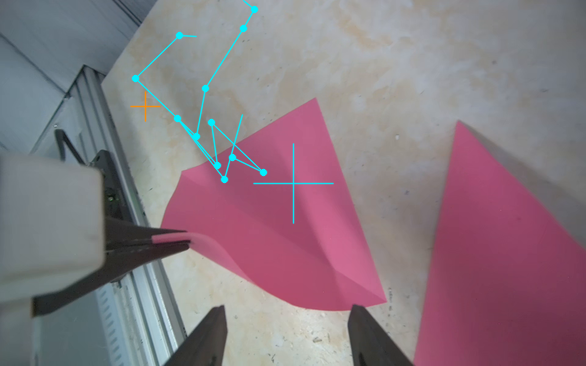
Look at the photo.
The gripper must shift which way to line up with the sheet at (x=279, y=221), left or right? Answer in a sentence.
I'm going with left.

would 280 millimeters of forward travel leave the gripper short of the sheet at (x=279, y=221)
no

